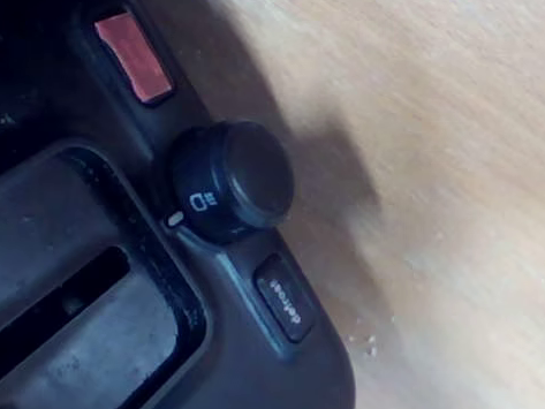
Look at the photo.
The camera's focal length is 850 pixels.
Please estimate how far point (32, 86) lies from point (497, 304). Answer in cm. Round it.
Answer:
18 cm
Could you estimate how far point (408, 232) is from the camera? Answer in cm. Round it.
Answer:
32 cm
Point (197, 51): how much farther than point (32, 86)? Answer in cm. Round it.
Answer:
9 cm
What distance is point (459, 368) from the camera at? Answer in cm. Round it.
Answer:
34 cm
How far is point (497, 304) from me, looking through this camera? Answer in cm. Round it.
Answer:
31 cm
How far does the camera sit from point (23, 66)? Answer in cm. Round it.
Answer:
24 cm
What's the camera depth reading for point (38, 188)? Answer in cm. Round it.
Answer:
24 cm
